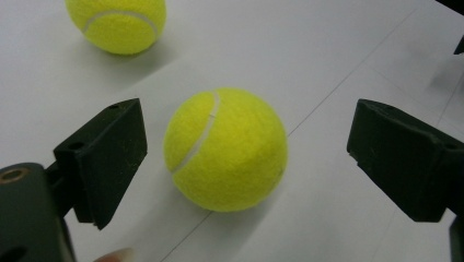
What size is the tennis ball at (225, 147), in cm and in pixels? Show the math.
Physical size ≈ 6.0 cm
Edges: (225, 87), (225, 211)
Size in the image = 211 - 87 = 124 px
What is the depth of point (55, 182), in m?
0.063
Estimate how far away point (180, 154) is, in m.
0.108
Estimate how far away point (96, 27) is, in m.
0.154
